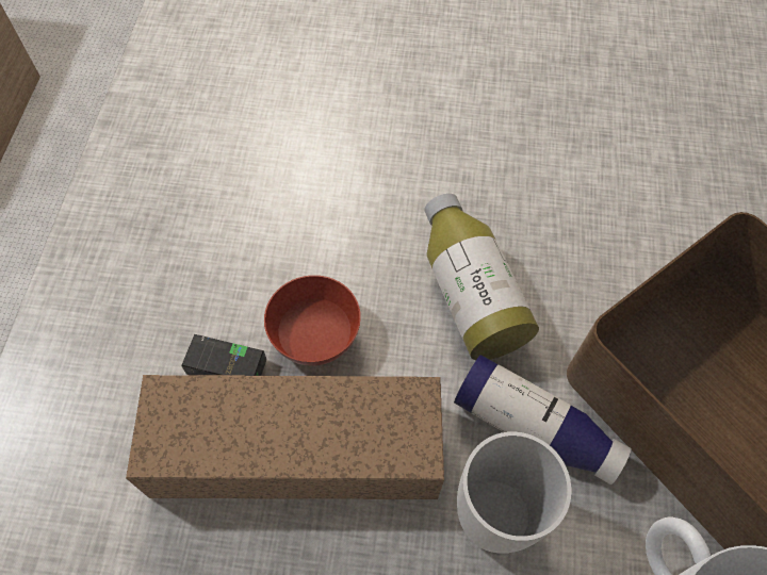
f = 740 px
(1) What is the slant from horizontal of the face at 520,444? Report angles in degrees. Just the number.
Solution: 89
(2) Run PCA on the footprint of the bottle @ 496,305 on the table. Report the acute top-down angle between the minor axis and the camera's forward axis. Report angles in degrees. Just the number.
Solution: 71
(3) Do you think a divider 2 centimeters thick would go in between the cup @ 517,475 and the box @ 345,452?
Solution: No
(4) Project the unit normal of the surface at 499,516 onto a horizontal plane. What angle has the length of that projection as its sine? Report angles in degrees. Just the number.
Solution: 0
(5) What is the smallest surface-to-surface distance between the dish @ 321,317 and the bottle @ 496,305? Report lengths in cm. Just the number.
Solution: 7
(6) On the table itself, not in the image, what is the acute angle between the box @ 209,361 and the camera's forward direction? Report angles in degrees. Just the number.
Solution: 77
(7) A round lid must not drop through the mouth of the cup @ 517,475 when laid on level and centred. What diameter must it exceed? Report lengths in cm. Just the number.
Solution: 6
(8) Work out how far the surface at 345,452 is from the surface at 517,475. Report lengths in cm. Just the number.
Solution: 12
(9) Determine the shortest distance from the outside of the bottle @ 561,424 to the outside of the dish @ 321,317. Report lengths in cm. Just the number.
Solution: 9
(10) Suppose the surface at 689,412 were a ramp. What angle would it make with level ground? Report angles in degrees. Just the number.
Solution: 0
